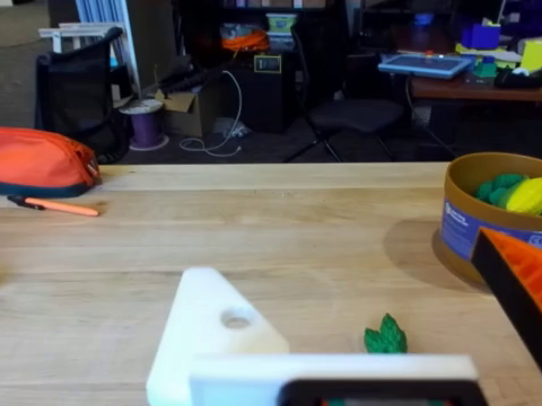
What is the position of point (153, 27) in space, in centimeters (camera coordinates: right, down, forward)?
(-100.8, -150.6, 358.8)

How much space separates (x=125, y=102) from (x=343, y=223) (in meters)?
3.02

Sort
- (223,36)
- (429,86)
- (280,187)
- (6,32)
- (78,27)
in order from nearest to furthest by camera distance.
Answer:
(280,187) → (429,86) → (78,27) → (223,36) → (6,32)

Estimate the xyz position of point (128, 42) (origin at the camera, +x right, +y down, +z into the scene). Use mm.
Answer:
(-1160, -1310, 3413)

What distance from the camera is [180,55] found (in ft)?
12.99

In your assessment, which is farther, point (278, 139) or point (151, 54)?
point (151, 54)

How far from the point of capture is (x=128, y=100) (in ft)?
10.44

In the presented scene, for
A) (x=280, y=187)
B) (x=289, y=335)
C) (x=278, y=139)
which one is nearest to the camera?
(x=289, y=335)

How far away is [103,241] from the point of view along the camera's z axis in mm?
503

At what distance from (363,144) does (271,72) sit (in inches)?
33.02

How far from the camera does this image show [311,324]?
14.96 inches

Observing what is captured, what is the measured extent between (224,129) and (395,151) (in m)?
1.37

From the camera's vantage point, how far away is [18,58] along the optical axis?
18.067 ft

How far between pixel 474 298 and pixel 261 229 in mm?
250

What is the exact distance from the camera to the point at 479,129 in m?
3.27

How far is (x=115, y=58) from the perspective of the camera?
3.45m

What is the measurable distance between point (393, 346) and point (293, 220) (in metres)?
0.23

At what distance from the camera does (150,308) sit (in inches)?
15.90

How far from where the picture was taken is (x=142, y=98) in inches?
128.64

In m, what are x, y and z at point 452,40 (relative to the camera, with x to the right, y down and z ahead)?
(0.987, -0.887, 2.209)

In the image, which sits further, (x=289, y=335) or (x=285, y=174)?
(x=285, y=174)

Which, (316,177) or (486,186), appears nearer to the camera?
(486,186)

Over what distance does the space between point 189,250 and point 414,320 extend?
0.843ft
